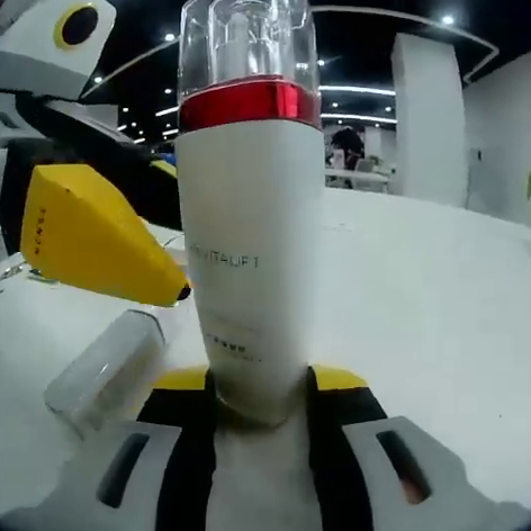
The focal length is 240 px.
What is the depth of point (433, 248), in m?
0.30
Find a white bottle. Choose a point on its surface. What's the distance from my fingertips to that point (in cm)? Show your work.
Where the fingertips would meet: at (280, 362), depth ≈ 12.8 cm
White bottle: at (250, 143), depth ≈ 5.2 cm
Ahead = object depth − fingertip depth = 5.2 − 12.8 = -7.6 cm
Right of the fingertips ≈ -1.4 cm
Down from the fingertips ≈ -8.5 cm
Straight-line distance = √(ahead² + right² + down²) = √((-7.6)² + (-1.4)² + (-8.5)²) = 11.5 cm
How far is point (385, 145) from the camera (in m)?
4.28
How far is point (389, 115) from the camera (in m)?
3.89
